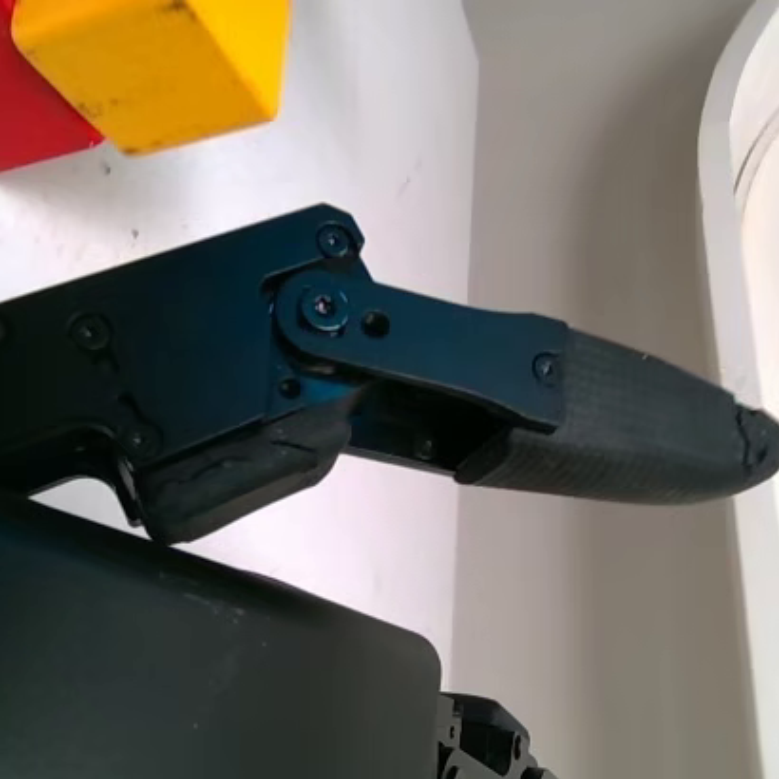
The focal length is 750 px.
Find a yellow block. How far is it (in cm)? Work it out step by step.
Position in the image: (164, 75)
Edge pixels: (44, 76), (280, 76)
Apparent size = 280 − 44 = 236 px
True size ≈ 6.1 cm
Depth = focal length × true size ÷ apparent size = 750 × 6.1 ÷ 236 = 19.4 cm
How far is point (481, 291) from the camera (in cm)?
102.1
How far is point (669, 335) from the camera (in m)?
0.985
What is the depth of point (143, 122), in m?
0.204
